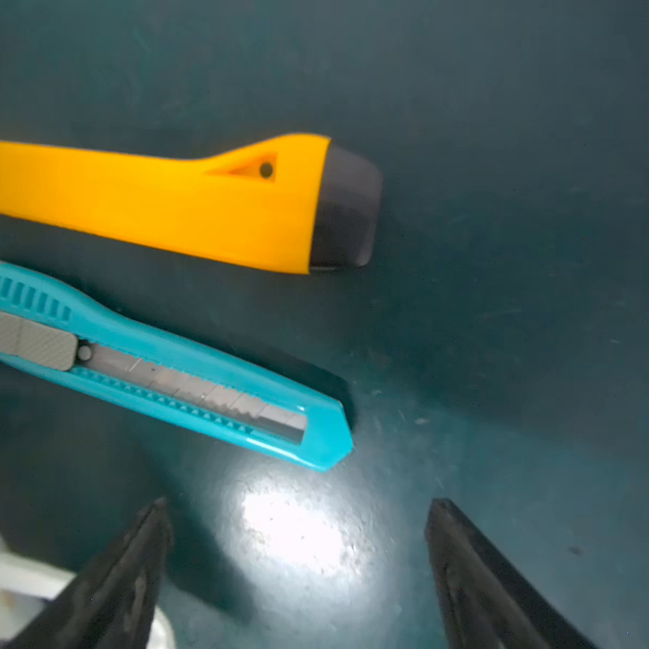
Centering the claw on the teal art knife at pixel <152, 365> means moving it 4.9 cm left and 1.4 cm up.
Centering the claw on the orange cutter at pixel <152, 197> means moving it 4.5 cm left and 6.8 cm up.
Along the camera's viewing axis, the teal art knife at pixel <152, 365> is 13.3 cm out.
The approach-axis offset between the TCP and the orange cutter at pixel <152, 197> is 6.3 cm.
